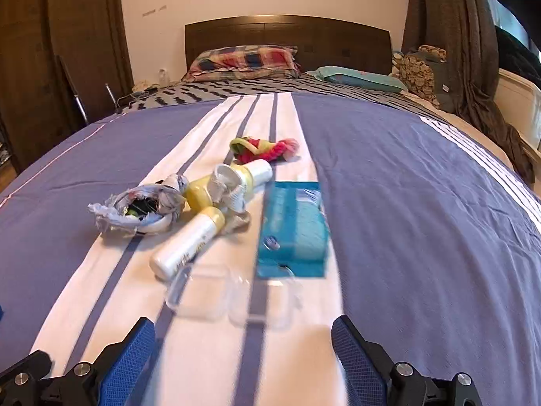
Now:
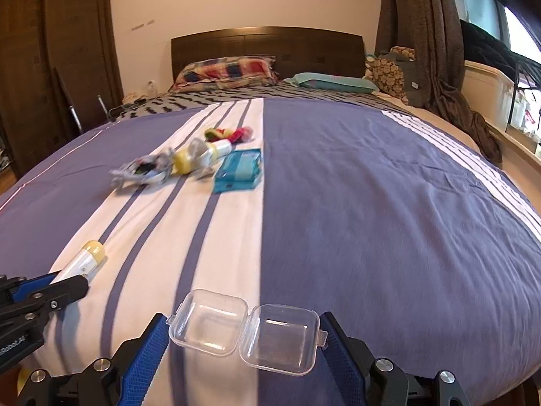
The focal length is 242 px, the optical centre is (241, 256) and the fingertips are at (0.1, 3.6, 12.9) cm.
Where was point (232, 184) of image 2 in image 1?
[288, 265]
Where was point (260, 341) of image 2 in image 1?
out of view
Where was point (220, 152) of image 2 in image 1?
[257, 179]
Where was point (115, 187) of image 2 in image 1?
[101, 230]
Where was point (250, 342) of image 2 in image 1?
out of view
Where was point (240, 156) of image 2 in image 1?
[297, 203]
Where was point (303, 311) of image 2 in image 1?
out of view
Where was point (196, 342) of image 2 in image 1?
out of view
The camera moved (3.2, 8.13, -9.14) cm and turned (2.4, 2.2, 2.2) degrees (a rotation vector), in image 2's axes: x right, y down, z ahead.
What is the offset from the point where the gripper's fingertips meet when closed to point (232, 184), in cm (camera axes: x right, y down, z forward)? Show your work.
In image 1: (288, 265)
Lens distortion: small
Without the rotation = (288, 265) rotated by (-2.4, -2.2, -2.2) degrees = (279, 273)
Parallax in y = 273 − 184 = 89 px
Pixels from centre = 273 − 256 = 17 px
Depth = (focal length × move down − pixels from centre × move ahead) / parallax = (242 × 8.13 − 17 × (-9.14)) / 89 = (1967.46 − (-155.38)) / 89 = 2122.84 / 89 = 23.9 cm
Right of the camera ≈ -0.9 cm
Down from the camera ≈ -7.3 cm
From the fingertips = (right, down, depth) − fingertips = (-0.9, -7.3, 23.9) − (0.1, 3.6, 12.9) = (-1.0, -10.9, 11.0) cm
Would the fingertips close on that exact spot? no
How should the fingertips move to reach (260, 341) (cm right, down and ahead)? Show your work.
In image 1: out of view, so can't triangulate
Estimated depth ≈ 11.3 cm
Right of the camera = (x − centre x) × depth / focal length = (260 − 241) × 11.3 / 242 = 0.9 cm
Down from the camera = (y − centre y) × depth / focal length = (341 − 256) × 11.3 / 242 = 4.0 cm
From the fingertips = (right, down, depth) − fingertips = (0.9, 4.0, 11.3) − (0.1, 3.6, 12.9) = (0.8, 0.4, -1.6) cm
Would the fingertips close on that exact spot? yes
